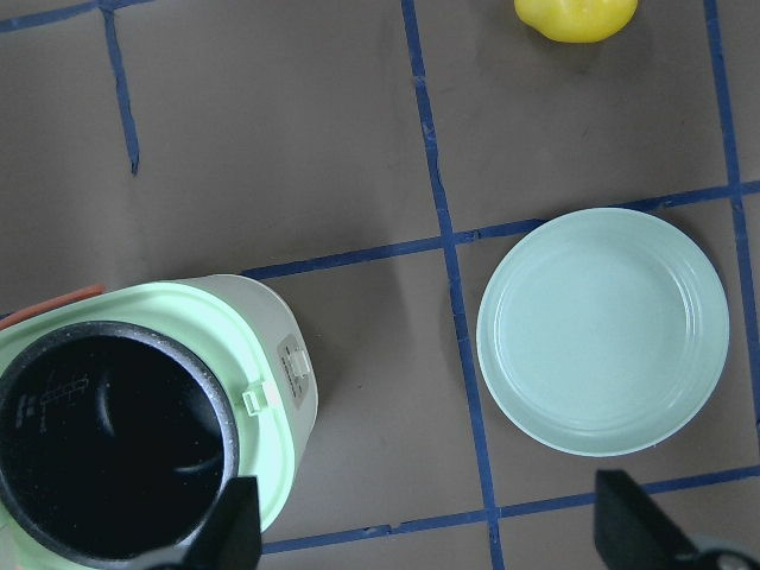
I want to know the distance between the gripper fingertips and the cooker located at <143, 441>.
Options: 315 millimeters | 514 millimeters

315 millimeters

